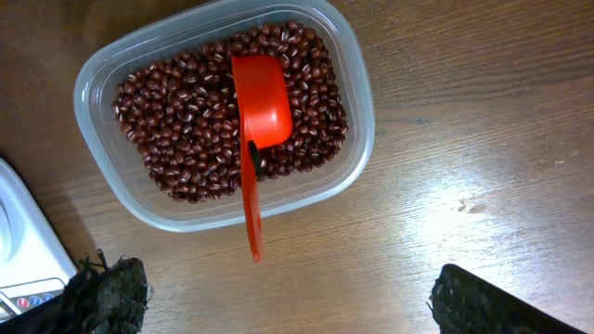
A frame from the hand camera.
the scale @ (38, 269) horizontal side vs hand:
Left.
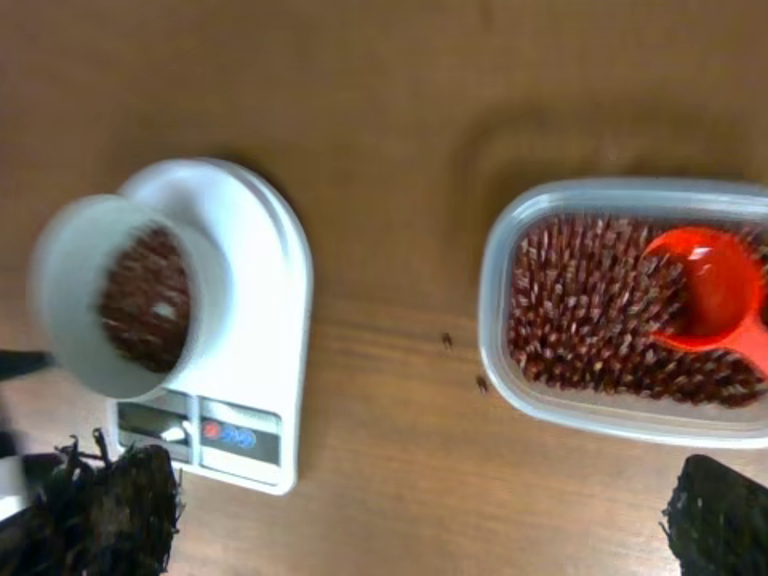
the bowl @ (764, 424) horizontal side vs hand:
Right.
